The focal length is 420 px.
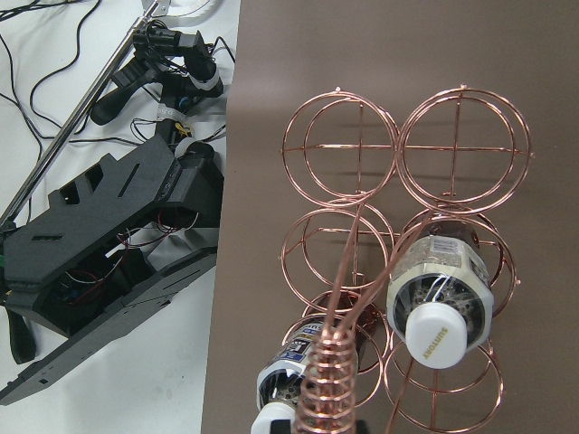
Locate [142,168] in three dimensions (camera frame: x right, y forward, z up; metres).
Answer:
(-0.180, 0.514, 0.062)

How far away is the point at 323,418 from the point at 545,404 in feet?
0.99

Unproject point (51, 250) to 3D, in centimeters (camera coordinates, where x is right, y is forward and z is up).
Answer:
(-27.7, 48.8, -3.6)

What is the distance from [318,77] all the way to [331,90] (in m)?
0.02

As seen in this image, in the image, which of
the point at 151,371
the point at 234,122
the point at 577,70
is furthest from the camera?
the point at 151,371

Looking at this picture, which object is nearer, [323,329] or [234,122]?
[323,329]

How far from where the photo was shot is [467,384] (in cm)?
42.3

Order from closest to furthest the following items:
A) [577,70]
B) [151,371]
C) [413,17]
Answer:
[577,70]
[413,17]
[151,371]

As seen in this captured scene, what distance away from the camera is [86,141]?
2.212 feet

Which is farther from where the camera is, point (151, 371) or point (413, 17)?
point (151, 371)

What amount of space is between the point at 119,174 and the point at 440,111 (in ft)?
1.25

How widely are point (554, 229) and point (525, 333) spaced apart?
104mm

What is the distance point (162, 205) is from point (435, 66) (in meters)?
0.33

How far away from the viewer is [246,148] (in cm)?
49.2

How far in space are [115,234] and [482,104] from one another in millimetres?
416

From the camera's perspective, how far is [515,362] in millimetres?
410

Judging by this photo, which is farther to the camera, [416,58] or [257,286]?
[257,286]

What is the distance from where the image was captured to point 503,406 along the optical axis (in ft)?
1.35

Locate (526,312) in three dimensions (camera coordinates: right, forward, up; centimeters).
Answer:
(23.0, 40.8, -9.0)

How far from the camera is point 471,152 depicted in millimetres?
424

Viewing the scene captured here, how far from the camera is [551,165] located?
0.40 meters

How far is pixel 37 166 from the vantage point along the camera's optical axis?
0.64 m

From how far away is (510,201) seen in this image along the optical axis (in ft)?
1.36
